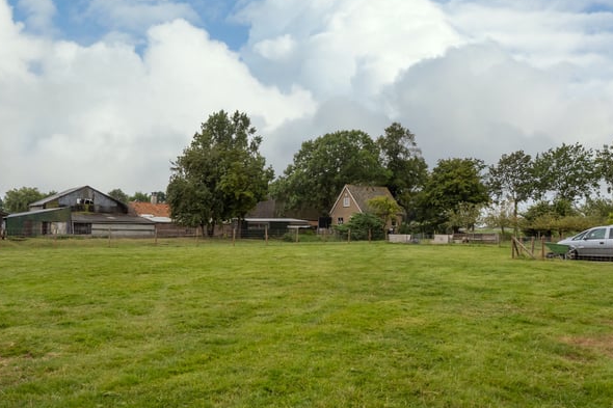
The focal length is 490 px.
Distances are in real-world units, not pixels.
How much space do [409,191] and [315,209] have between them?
45.4 feet

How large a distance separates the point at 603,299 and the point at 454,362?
288 inches

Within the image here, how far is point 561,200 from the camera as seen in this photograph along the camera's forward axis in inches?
2049

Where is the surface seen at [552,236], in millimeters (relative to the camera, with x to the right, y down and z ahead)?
(20464, 2685, 41330)

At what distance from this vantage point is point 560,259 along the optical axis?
899 inches

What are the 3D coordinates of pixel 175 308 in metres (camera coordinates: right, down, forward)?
(-2.79, 2.23, 10.30)

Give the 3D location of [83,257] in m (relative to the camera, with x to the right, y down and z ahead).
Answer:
(-9.94, 2.41, 21.53)

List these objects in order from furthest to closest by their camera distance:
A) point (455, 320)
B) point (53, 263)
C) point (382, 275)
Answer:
point (53, 263)
point (382, 275)
point (455, 320)

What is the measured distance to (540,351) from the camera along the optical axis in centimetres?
767

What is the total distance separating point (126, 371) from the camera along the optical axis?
6.24 m

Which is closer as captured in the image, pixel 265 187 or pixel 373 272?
pixel 373 272

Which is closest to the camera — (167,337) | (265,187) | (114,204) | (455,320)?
(167,337)

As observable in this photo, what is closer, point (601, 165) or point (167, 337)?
point (167, 337)

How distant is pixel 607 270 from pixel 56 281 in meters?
18.5

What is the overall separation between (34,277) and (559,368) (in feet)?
45.9

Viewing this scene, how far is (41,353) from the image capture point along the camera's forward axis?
7136mm

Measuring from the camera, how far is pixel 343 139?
61.6 metres

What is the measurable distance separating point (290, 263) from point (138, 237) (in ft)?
95.0

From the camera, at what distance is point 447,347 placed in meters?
7.55

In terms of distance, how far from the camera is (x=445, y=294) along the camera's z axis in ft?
41.3

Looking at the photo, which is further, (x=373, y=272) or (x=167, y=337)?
(x=373, y=272)

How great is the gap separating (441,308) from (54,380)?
25.2ft

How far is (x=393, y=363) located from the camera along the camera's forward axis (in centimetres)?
675
